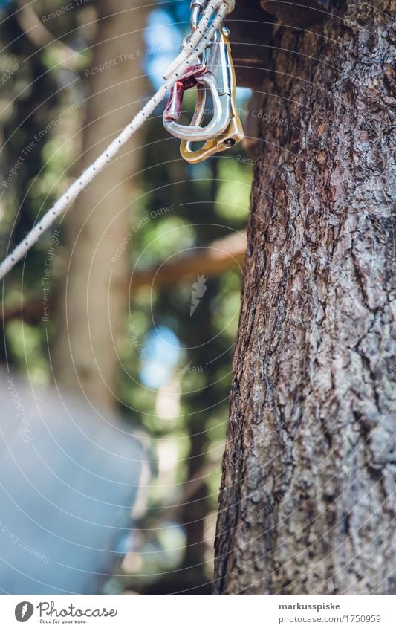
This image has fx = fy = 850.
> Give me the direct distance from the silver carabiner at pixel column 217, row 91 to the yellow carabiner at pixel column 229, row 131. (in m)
0.037 m
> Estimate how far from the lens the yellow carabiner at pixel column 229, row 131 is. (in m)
0.714 m
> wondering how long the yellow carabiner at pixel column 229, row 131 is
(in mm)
111 mm
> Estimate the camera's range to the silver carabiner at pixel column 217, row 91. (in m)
0.721 m
